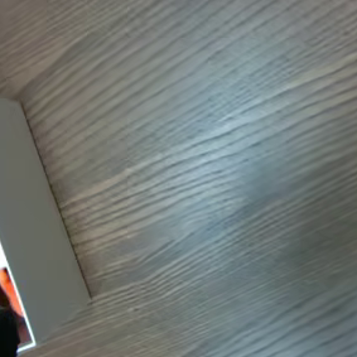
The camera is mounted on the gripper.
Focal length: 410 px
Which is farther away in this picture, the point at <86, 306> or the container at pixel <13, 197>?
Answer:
The point at <86, 306> is more distant.
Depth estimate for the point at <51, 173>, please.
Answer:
Its depth is about 14.8 inches.
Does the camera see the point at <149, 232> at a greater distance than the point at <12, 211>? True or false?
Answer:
true
